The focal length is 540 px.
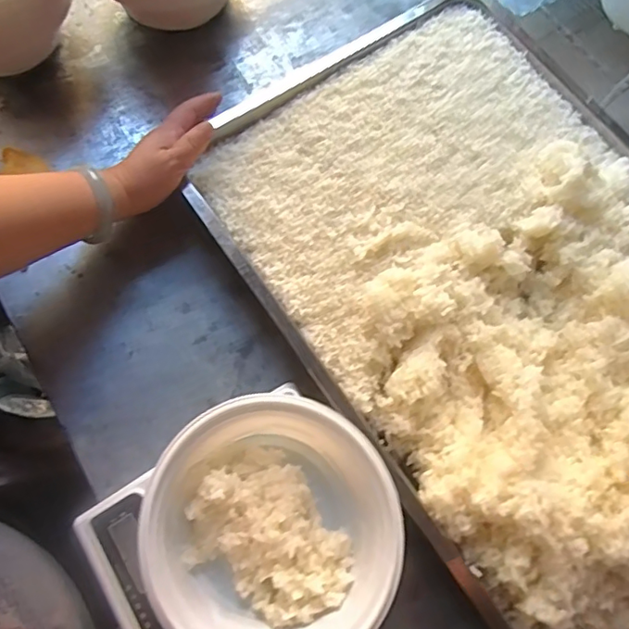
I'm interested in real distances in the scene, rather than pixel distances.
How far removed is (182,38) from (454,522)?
0.545 metres

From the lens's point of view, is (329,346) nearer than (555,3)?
Yes

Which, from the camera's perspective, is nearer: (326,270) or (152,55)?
(326,270)

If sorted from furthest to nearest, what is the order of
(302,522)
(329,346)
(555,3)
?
(555,3)
(329,346)
(302,522)

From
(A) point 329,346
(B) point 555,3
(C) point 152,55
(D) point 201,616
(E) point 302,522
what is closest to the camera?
(D) point 201,616

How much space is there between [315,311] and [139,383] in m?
0.168

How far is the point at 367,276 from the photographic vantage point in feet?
1.597

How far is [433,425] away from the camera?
0.463 metres

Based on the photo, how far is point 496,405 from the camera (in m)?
0.474

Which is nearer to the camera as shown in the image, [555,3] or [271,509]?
[271,509]

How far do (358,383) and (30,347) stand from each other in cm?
29.3

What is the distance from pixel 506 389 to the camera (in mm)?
458

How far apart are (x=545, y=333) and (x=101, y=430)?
0.394 metres

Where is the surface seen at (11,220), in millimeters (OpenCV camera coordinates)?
(-221, -68, 368)

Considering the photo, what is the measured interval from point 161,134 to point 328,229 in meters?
0.175

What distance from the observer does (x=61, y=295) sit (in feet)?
1.588

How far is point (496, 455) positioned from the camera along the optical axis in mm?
440

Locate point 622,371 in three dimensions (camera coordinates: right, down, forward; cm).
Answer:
(24.5, 4.4, 47.5)

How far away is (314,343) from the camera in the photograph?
0.471 metres

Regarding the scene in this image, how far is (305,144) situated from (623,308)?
0.303m

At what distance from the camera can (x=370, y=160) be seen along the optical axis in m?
0.510

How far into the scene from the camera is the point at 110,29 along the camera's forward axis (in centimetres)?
56.6

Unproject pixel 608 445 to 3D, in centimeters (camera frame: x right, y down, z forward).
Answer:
(22.2, 9.8, 45.4)
